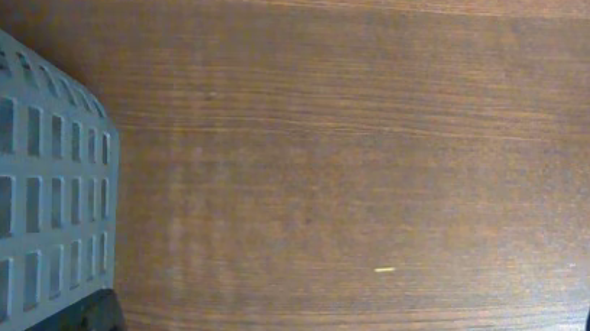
the grey perforated basket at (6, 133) distance (gripper tips) ... 19.0 cm
